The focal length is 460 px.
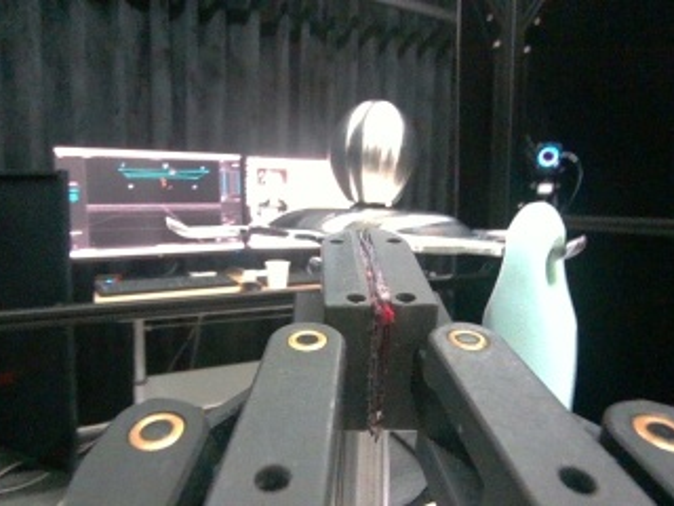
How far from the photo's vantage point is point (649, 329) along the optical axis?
1242 mm

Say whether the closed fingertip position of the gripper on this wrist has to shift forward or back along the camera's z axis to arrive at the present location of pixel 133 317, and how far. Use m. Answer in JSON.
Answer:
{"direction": "forward", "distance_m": 0.894}

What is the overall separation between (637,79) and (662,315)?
0.627m

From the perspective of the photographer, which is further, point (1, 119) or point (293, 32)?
point (293, 32)

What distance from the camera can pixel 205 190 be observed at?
155.5 centimetres

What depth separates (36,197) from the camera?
135.1cm

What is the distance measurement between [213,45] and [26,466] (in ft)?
5.988

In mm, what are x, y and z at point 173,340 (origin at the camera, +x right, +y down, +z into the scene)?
(-651, 349, 1788)

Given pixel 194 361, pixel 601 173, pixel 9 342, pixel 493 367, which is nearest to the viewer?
pixel 493 367

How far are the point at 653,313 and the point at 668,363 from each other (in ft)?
0.433

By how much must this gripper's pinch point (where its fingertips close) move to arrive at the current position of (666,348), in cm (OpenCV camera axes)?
(84.8, 24.2, 110.2)

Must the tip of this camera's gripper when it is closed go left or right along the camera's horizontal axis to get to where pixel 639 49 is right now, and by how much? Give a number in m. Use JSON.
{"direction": "right", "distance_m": 0.793}

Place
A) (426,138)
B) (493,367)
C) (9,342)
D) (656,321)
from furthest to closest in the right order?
(426,138) → (9,342) → (656,321) → (493,367)

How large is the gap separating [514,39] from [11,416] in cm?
212.7

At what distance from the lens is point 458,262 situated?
154.2 centimetres

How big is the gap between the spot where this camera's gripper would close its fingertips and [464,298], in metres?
1.524

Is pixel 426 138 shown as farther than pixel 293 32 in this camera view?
Yes

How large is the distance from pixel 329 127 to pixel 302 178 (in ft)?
2.135

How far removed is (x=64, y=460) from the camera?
4.759 feet

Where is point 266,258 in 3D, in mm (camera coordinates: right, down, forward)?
(-265, 20, 1700)

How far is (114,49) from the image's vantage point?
1.757 metres

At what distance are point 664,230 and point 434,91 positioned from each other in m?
1.655

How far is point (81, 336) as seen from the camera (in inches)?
70.30

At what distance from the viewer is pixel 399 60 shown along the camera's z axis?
7.909ft

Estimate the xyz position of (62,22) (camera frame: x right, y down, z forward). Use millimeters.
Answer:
(-1039, -872, 1663)

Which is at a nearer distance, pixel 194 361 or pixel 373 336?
pixel 373 336

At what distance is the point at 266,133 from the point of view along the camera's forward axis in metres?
2.093
